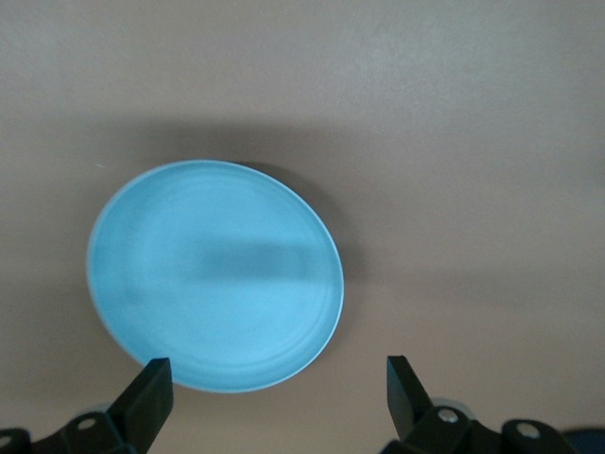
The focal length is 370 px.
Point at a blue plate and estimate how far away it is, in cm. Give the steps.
Location: (215, 270)
Edges: (102, 212), (329, 338)
Apparent size = sqrt((329 - 102)^2 + (338 - 212)^2) = 260 px
True size ≈ 20.5 cm
Depth = focal length * true size / apparent size = 370 * 20.5 / 260 = 29.2 cm
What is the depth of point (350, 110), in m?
0.26
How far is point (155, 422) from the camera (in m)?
0.13
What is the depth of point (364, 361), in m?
0.33
